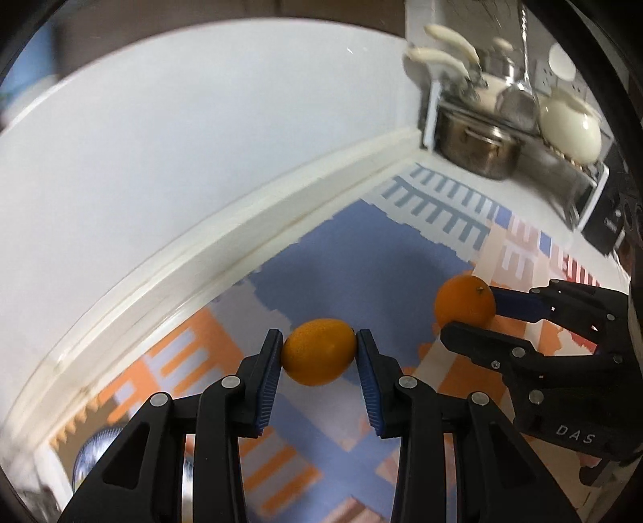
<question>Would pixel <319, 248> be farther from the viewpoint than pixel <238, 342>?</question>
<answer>Yep</answer>
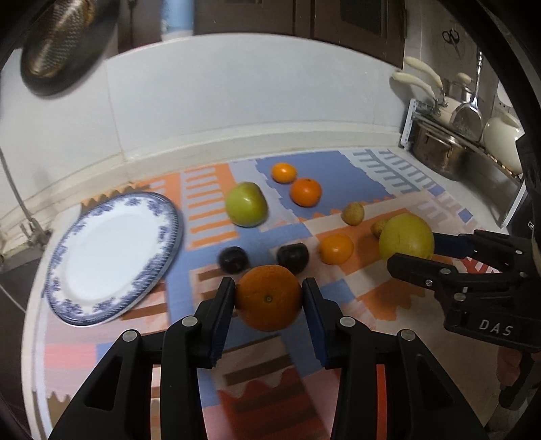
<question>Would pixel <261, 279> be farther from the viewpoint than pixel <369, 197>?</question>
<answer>Nope</answer>
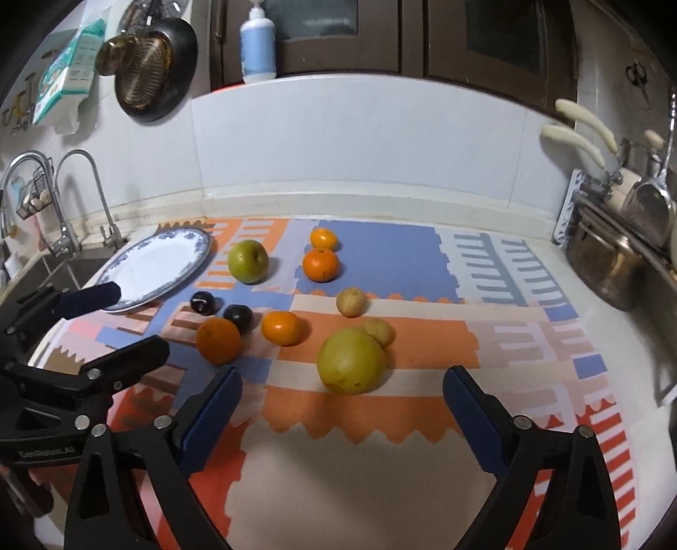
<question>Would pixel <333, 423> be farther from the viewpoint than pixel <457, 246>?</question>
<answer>Nope</answer>
